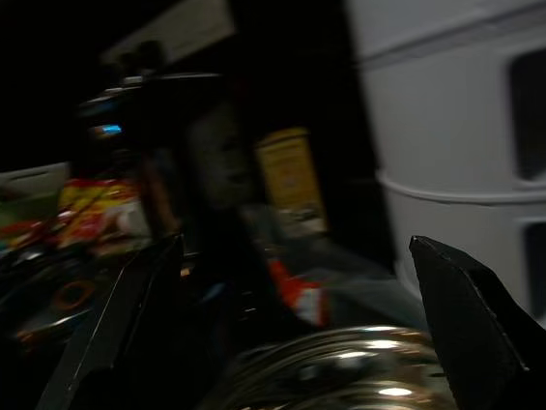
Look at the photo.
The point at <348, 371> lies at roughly 0.236m from the camera.
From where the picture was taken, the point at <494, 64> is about 0.216m away.
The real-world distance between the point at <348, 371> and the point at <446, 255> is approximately 0.167m.
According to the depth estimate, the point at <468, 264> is 0.087m from the camera.
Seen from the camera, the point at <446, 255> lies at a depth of 0.093m.
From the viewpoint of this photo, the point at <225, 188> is 0.483m away.
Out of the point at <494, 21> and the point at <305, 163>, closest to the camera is the point at <494, 21>.
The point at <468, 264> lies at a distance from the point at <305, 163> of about 0.433m.
